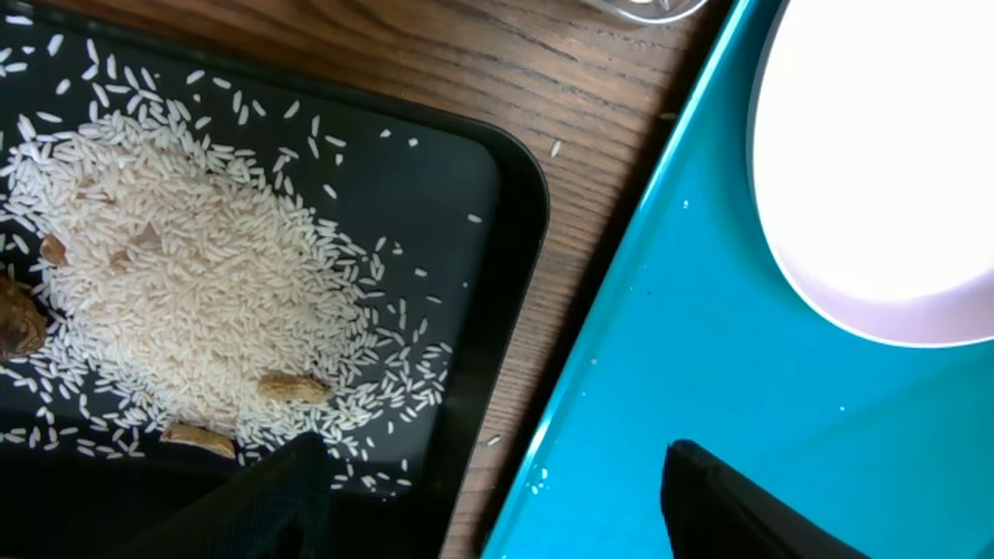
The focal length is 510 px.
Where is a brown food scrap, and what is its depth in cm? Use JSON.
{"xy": [180, 434], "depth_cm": 20.5}
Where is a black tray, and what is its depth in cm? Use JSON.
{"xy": [412, 188], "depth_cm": 17.8}
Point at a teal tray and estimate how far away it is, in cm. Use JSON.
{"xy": [847, 418], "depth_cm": 23.9}
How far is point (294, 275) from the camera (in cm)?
18.4
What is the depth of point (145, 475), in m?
0.212
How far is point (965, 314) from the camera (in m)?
0.203
